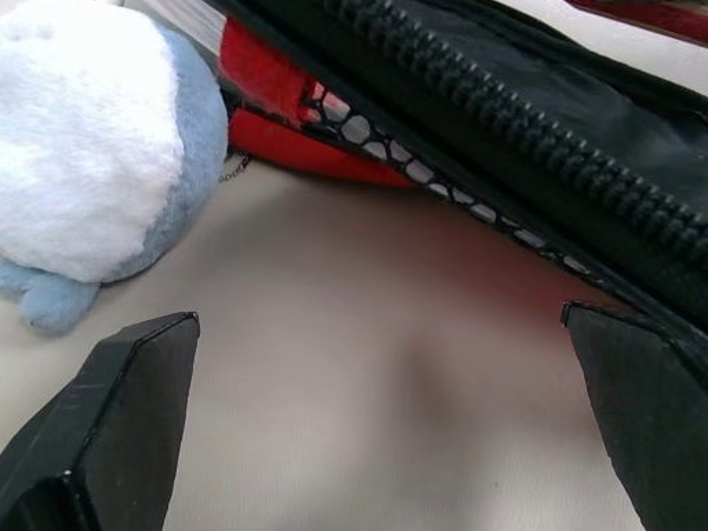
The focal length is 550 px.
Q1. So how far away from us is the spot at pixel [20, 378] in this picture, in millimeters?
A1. 131 mm.

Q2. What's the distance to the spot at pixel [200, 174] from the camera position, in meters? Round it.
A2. 0.14 m.

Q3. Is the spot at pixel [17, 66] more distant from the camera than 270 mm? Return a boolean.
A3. False

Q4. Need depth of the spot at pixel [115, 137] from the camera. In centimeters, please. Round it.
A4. 12 cm.

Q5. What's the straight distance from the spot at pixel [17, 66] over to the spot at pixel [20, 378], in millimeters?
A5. 76 mm.

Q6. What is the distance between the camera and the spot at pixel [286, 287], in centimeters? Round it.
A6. 16 cm.

